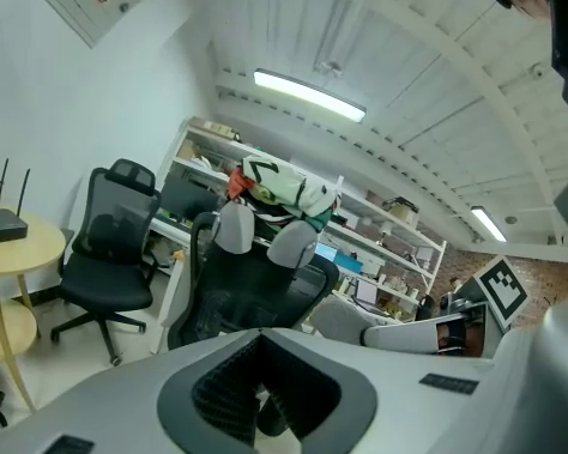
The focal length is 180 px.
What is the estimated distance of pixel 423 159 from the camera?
95.97 inches

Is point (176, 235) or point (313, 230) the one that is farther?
point (176, 235)

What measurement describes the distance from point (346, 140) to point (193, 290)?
3.159 metres

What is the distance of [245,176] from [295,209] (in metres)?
0.149

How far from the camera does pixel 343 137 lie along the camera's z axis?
282.8cm

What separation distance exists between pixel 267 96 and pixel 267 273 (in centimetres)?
282.7

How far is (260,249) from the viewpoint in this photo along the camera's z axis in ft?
1.885

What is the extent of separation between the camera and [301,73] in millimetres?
1880

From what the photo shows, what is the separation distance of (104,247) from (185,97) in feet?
6.377

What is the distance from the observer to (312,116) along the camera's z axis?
2.647 metres

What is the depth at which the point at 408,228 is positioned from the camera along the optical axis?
236.9cm

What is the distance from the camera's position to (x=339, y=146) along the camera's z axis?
2876mm

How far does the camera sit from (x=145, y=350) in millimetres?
843

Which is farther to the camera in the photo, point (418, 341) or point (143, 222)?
point (143, 222)

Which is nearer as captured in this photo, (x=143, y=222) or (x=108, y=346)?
(x=108, y=346)

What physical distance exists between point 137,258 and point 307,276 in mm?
1216

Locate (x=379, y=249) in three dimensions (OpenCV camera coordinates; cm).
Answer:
(132.4, 30.5, 237.8)

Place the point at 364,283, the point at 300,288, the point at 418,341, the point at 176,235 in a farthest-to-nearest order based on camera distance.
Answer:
the point at 364,283
the point at 176,235
the point at 300,288
the point at 418,341

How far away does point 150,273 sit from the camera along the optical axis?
3.135 feet

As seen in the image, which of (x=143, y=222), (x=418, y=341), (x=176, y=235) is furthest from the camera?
(x=176, y=235)

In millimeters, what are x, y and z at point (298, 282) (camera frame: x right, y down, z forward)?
(53, 187, 598)

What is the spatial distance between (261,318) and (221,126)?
7.230 ft

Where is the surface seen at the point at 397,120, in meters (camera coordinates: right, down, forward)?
(1.496, -1.385, 2.009)
